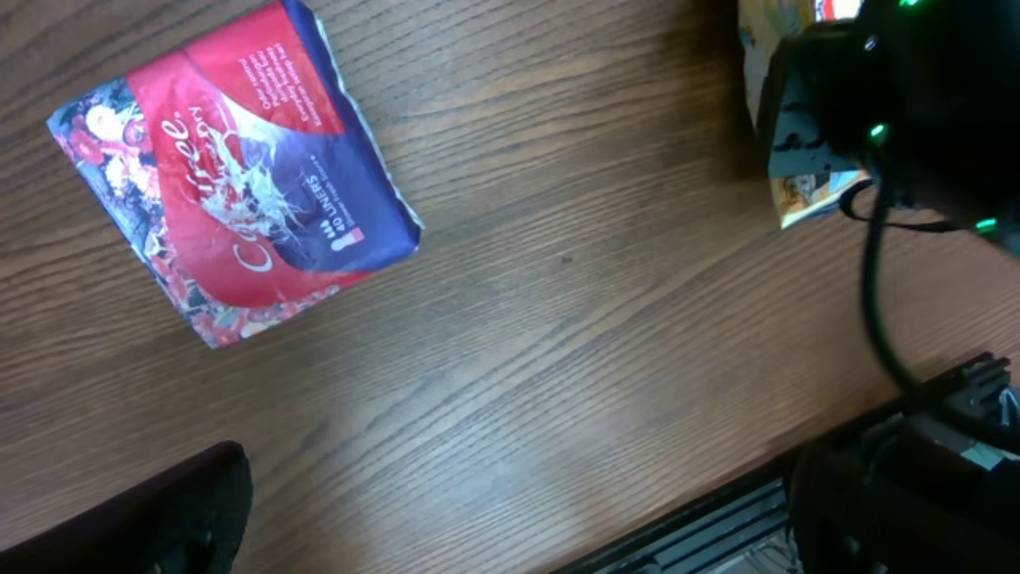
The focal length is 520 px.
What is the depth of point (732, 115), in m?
0.36
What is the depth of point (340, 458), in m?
0.35
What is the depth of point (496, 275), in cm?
34.2
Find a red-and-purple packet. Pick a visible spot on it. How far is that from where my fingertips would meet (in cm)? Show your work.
Where the fingertips would meet: at (506, 471), depth ≈ 9.5 cm
Red-and-purple packet: at (220, 150), depth ≈ 23.1 cm
Ahead = object depth − fingertip depth = 23.1 − 9.5 = 13.6 cm
Right of the fingertips ≈ -12.9 cm
Down from the fingertips ≈ -9.6 cm
Straight-line distance = √(ahead² + right² + down²) = √(13.6² + (-12.9)² + (-9.6)²) = 21.1 cm
